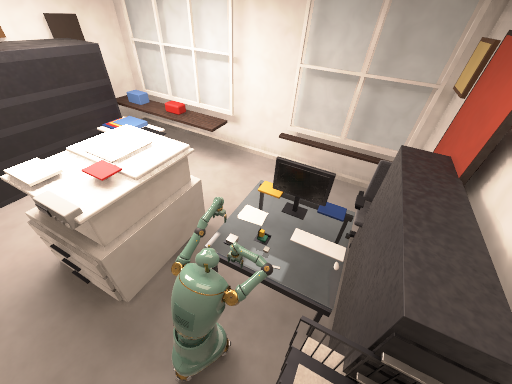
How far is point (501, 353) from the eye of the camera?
2.782ft

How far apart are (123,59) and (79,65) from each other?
194.9 centimetres

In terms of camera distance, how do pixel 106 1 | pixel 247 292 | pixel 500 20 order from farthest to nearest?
1. pixel 106 1
2. pixel 500 20
3. pixel 247 292

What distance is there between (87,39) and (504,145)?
21.311ft

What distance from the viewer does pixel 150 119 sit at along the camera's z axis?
5926mm

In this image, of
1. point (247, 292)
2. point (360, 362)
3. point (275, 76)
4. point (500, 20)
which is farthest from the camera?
point (275, 76)

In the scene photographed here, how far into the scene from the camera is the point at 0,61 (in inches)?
112.27

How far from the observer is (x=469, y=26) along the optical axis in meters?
2.68

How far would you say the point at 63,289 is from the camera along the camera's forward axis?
8.083ft

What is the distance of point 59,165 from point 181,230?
4.536 feet

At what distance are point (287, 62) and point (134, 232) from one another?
348.3 centimetres

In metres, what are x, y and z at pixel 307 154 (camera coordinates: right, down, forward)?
(1.042, -0.758, 4.557)

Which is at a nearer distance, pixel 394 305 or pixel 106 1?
pixel 394 305

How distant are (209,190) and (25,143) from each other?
275.1 centimetres

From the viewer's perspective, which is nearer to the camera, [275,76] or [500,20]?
[500,20]

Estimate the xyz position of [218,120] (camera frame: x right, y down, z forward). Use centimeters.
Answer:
(-71.2, -135.8, 427.9)

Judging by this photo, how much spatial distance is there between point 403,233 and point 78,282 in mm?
3197

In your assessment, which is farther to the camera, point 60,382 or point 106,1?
point 106,1

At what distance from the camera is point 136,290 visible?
2.45 m

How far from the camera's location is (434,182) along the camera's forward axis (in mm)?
1722

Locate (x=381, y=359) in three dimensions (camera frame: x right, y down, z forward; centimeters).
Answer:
(59.8, 79.8, 107.4)

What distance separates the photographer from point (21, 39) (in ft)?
12.10

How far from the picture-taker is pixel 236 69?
4260 millimetres
